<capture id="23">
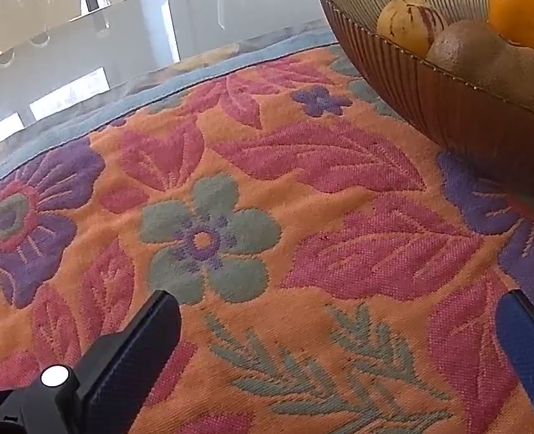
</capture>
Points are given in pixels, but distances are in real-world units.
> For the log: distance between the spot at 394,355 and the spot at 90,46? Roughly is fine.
37 cm
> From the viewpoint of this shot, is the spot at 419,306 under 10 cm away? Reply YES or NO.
NO
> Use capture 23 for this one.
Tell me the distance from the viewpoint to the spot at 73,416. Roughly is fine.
7 cm
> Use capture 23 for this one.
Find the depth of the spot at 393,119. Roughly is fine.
19 cm
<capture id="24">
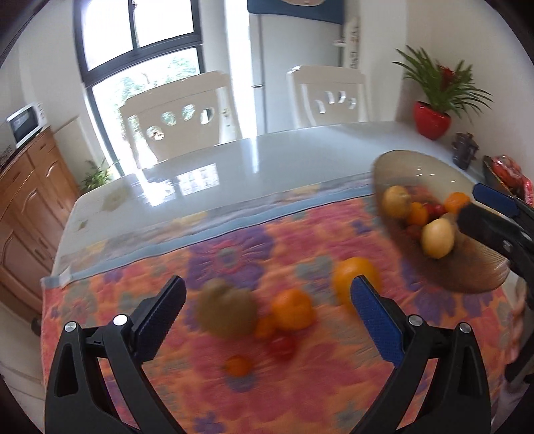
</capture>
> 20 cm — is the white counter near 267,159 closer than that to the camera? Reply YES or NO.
NO
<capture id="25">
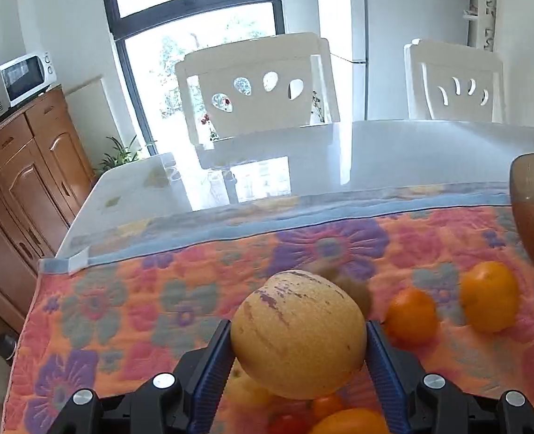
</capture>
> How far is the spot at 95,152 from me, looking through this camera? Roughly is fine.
167 cm
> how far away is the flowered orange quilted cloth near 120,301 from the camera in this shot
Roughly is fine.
25 cm
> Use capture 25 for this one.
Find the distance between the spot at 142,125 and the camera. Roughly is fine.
175 cm
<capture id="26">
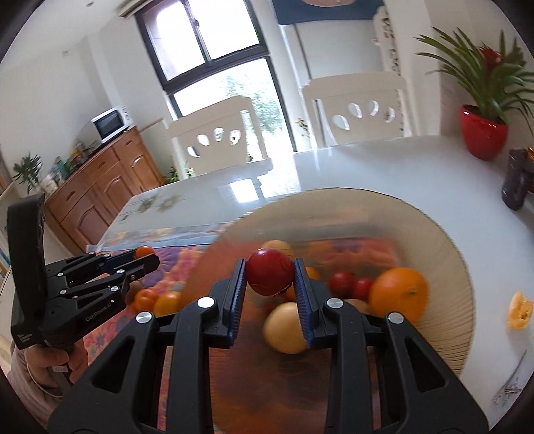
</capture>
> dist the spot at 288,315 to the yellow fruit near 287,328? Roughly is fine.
1 cm
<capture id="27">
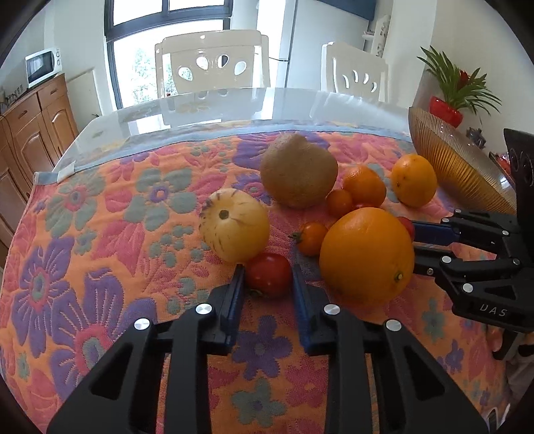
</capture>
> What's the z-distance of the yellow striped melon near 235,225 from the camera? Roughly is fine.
11 cm
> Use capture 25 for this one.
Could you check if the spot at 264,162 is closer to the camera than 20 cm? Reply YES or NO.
NO
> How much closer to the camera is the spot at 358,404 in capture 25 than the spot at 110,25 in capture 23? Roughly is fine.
20 cm
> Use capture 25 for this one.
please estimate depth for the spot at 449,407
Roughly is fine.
5 cm
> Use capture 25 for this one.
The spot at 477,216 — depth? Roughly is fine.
26 cm
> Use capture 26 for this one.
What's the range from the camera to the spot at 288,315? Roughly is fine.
16 cm
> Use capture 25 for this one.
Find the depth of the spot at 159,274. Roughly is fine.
27 cm
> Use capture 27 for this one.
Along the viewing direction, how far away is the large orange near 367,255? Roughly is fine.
9 cm
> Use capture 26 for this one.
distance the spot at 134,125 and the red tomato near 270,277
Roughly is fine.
206 cm
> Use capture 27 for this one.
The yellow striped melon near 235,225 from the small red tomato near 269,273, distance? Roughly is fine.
3 cm
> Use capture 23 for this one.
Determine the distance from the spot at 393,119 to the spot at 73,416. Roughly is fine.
19 cm
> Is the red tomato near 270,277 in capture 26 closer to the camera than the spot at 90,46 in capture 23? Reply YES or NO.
YES
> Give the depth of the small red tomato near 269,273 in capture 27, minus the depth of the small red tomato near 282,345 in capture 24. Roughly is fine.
-5 cm
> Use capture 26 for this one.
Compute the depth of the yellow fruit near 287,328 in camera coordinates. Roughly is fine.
15 cm
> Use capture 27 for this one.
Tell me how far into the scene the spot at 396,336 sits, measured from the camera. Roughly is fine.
6 cm
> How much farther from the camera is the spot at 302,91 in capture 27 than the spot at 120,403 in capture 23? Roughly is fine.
38 cm
